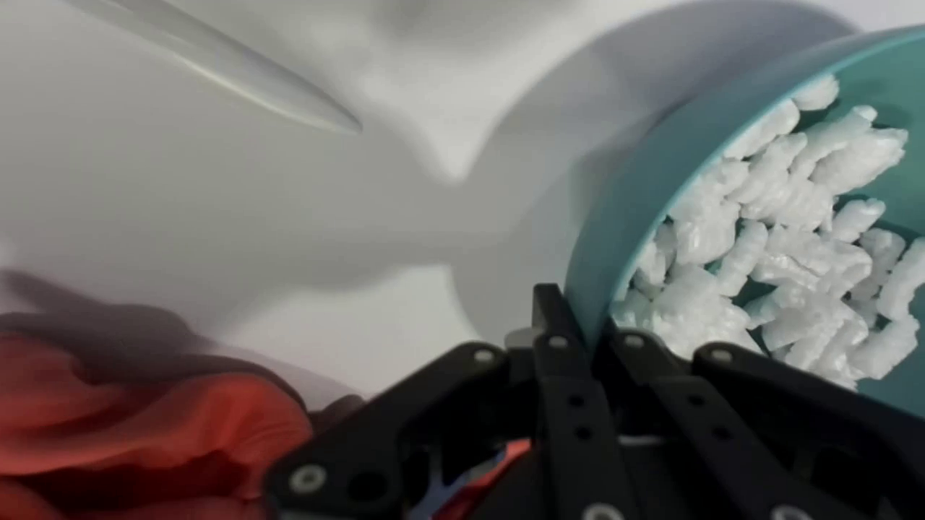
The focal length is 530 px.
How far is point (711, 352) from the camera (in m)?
0.122
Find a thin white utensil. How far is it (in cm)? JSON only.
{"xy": [267, 83], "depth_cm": 17.3}
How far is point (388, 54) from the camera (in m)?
0.171
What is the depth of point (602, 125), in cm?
19.1
